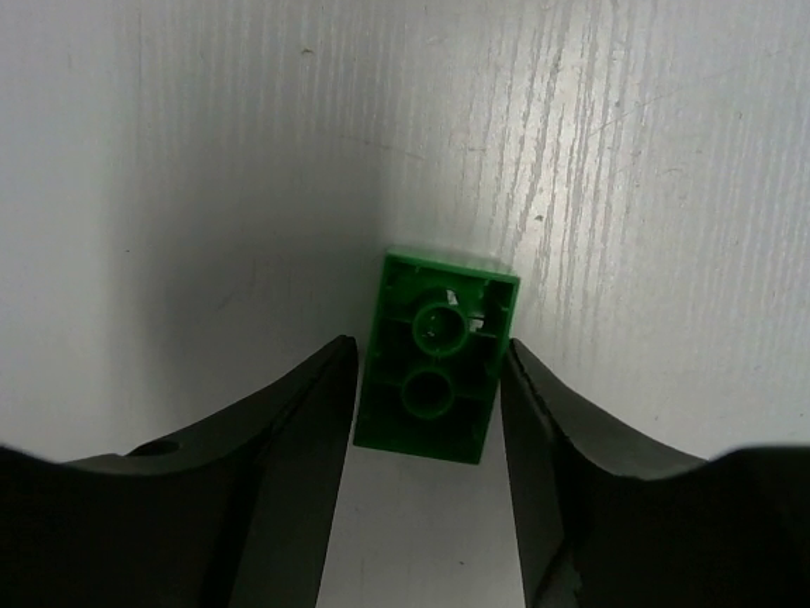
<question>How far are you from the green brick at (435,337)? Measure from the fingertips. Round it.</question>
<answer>That's about 0.02 m.</answer>
